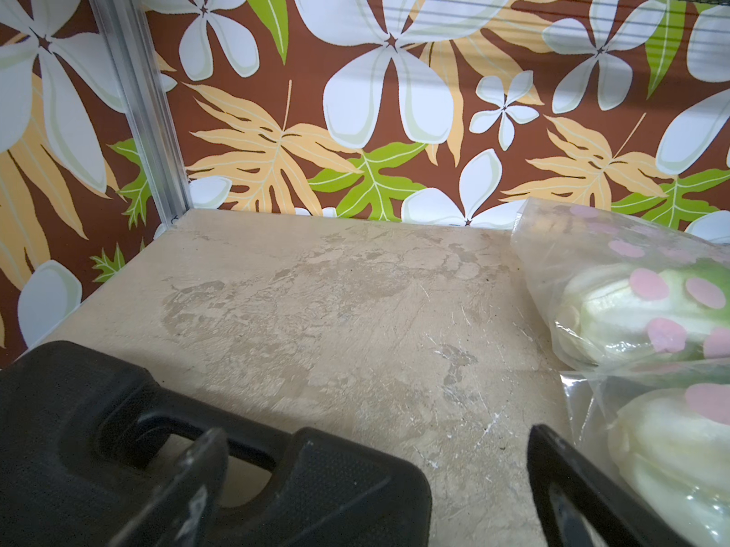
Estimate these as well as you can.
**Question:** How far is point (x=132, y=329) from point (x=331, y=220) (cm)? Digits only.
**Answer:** 27.0

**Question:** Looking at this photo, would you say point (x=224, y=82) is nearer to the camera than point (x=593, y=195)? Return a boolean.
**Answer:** true

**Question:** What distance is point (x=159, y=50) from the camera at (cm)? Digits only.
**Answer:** 40.3

